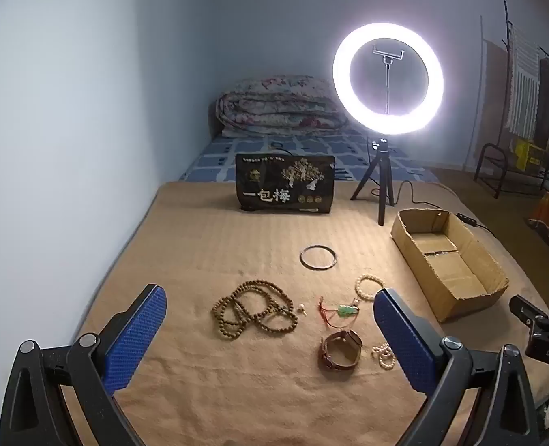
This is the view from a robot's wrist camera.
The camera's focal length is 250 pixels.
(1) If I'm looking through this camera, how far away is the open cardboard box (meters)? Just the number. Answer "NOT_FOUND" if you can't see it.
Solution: 0.443
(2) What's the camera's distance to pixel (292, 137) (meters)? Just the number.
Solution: 1.262
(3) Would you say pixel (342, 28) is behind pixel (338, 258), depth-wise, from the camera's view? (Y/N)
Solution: Y
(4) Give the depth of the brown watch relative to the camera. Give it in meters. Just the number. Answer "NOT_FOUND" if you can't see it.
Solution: 0.314
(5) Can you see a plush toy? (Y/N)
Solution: N
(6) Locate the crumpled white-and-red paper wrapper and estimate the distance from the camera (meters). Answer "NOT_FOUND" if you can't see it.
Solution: NOT_FOUND
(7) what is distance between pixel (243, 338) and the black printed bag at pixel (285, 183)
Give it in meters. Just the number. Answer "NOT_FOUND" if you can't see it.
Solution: 0.374
